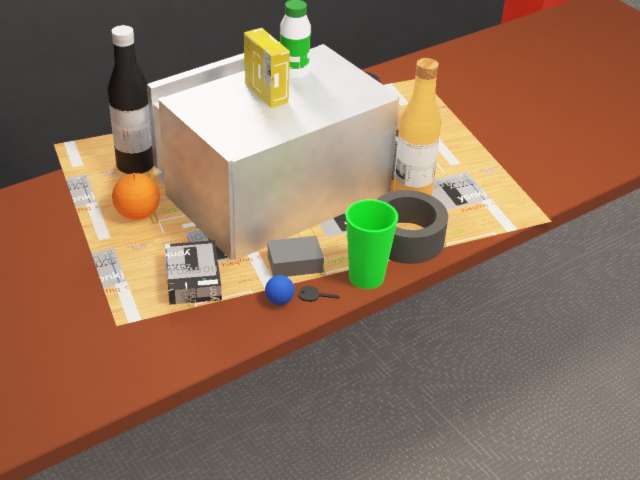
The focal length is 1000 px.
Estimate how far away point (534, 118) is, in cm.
172.2
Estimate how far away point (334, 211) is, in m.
1.483
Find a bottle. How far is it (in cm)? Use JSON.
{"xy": [129, 107], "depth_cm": 147.9}
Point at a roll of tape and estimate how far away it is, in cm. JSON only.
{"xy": [421, 216], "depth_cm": 147.0}
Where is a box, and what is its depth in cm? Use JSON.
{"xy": [193, 272], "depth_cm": 134.4}
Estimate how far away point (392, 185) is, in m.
1.558
